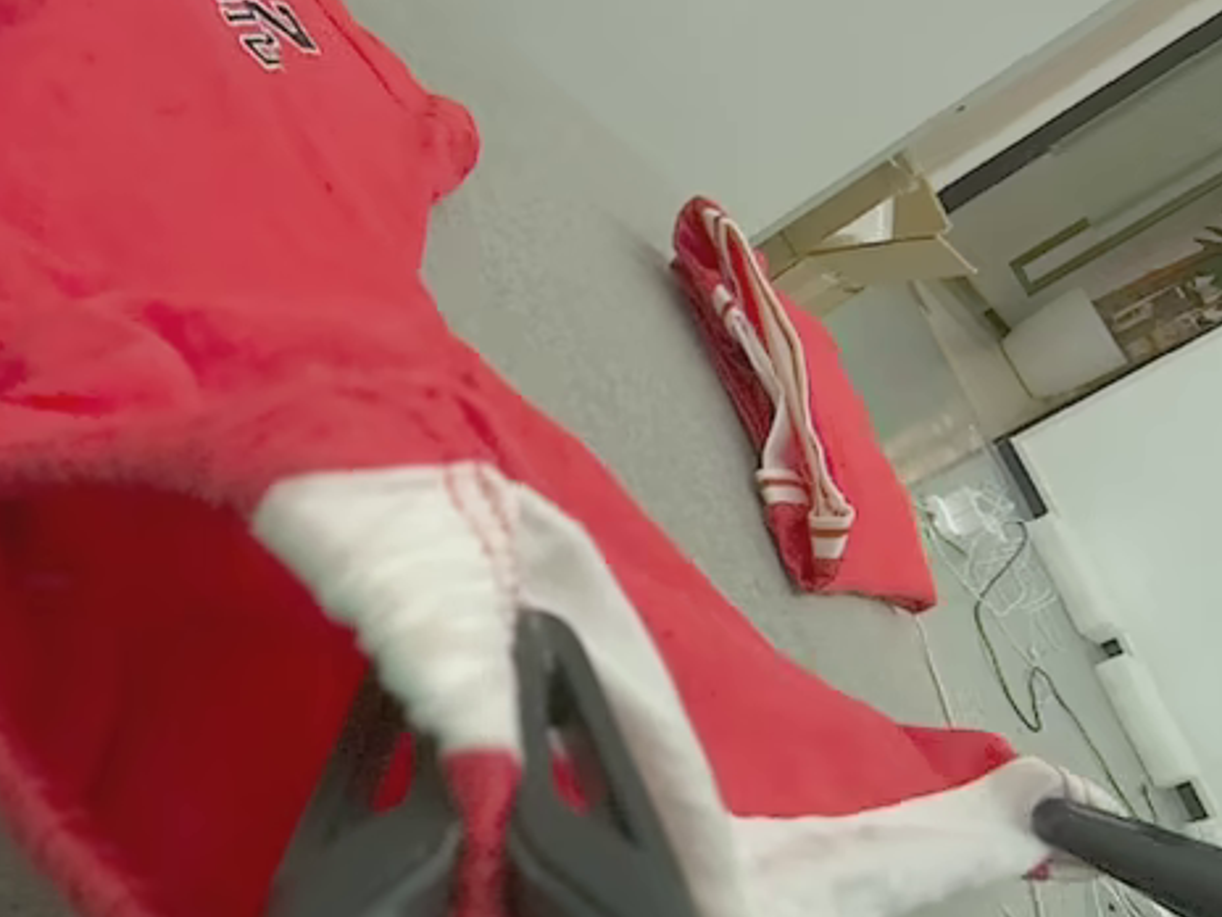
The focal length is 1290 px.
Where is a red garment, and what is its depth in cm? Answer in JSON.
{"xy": [841, 517], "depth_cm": 50.0}
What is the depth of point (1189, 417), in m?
3.720
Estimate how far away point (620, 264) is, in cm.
51.9
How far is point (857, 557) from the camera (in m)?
0.567
